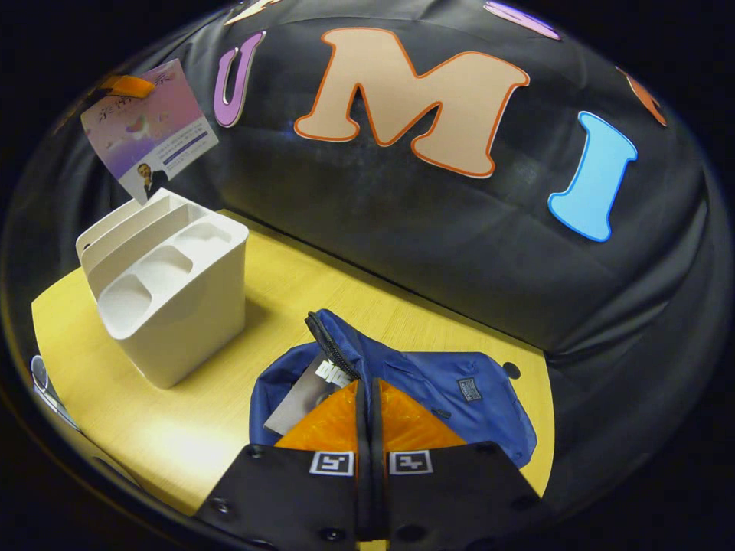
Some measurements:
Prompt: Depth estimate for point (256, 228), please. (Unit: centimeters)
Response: approximately 63.7 centimeters

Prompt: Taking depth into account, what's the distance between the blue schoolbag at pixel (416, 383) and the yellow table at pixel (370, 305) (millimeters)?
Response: approximately 233 millimeters

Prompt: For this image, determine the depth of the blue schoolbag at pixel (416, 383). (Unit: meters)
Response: approximately 0.333 meters

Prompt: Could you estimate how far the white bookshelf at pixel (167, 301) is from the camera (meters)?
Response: approximately 0.190 meters

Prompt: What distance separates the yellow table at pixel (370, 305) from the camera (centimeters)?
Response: approximately 52.8 centimeters

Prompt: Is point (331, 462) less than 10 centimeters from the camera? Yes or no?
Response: yes

